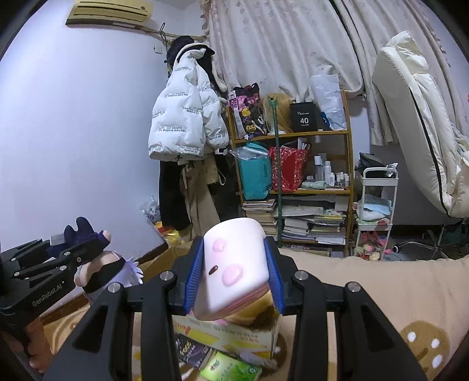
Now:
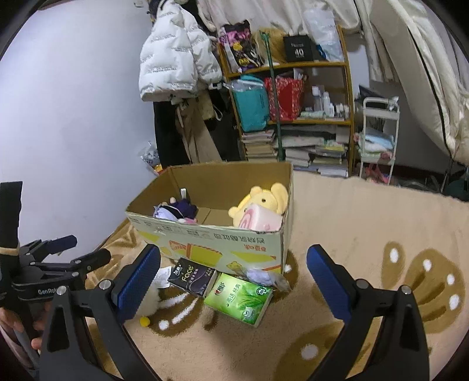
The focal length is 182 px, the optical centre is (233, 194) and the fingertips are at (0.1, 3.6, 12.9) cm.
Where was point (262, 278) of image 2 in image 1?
[253, 359]
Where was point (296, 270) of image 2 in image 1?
[285, 350]
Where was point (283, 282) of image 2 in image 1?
[271, 363]
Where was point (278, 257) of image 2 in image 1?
[269, 347]
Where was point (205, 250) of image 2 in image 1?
[203, 334]
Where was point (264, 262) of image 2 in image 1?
[255, 348]
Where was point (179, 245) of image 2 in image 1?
[179, 325]
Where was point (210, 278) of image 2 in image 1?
[206, 354]
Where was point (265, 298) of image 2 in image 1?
[255, 375]
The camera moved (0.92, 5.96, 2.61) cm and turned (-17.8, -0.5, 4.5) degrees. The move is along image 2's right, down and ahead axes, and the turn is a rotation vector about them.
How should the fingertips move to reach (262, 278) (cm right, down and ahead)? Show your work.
In image 1: (253, 359)
Lens distortion: too large to triangulate
Depth by eye: about 21.1 cm
Right of the camera: about 3.7 cm
Down from the camera: about 10.7 cm
Offset = (right, down, depth) - fingertips = (3.7, 10.7, 21.1) - (0.1, 3.6, 12.9) = (3.6, 7.1, 8.2) cm
If I closed now, would that point be between the fingertips? no
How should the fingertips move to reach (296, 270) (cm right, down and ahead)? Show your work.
In image 1: (285, 350)
Lens distortion: too large to triangulate
Depth by eye: about 23.9 cm
Right of the camera: about 9.2 cm
Down from the camera: about 11.1 cm
Offset = (right, down, depth) - fingertips = (9.2, 11.1, 23.9) - (0.1, 3.6, 12.9) = (9.1, 7.5, 11.0) cm
If I closed now, would that point be between the fingertips? no
